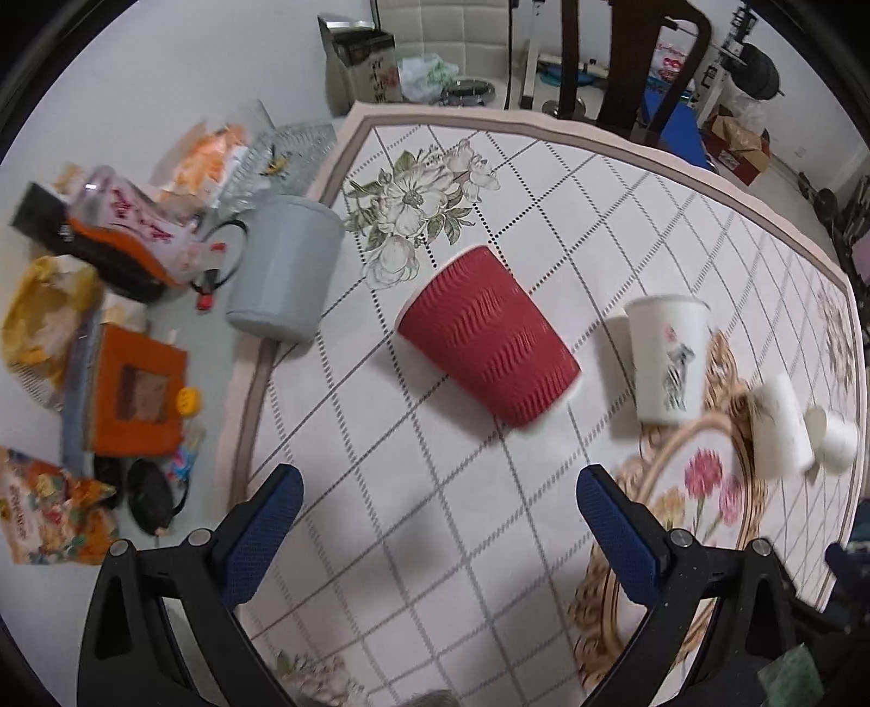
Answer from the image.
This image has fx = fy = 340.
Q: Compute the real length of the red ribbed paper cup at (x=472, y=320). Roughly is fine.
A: 102 mm
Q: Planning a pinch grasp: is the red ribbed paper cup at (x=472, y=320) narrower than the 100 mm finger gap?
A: yes
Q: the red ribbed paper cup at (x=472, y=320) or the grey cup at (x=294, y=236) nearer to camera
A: the red ribbed paper cup
